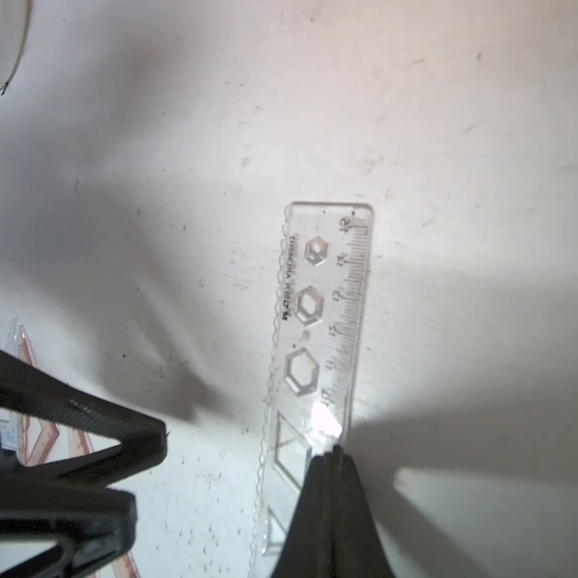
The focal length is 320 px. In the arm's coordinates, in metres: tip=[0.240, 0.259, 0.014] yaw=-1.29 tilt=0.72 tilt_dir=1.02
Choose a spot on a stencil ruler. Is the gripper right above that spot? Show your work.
Stencil ruler: at (328, 231)
Spot straight below the gripper: (339, 462)
Offset right in the picture ≈ -0.003 m
Offset up in the picture ≈ 0.066 m
Picture right, in the arm's axes = (cos(yaw), sin(yaw)) = (cos(-1.29), sin(-1.29)) = (0.277, -0.961)
Picture up, in the arm's axes = (-sin(yaw), cos(yaw)) = (0.961, 0.277)
Move = offset right * picture right + offset up * picture up = -0.003 * (0.277, -0.961) + 0.066 * (0.961, 0.277) = (0.063, 0.021) m
Goal = tip + move = (0.240, 0.259) + (0.063, 0.021) = (0.303, 0.280) m
Length of the move = sqrt(0.063^2 + 0.021^2) = 0.066 m
Lined up (within 0.02 m)? 0.066 >= 0.02, so no
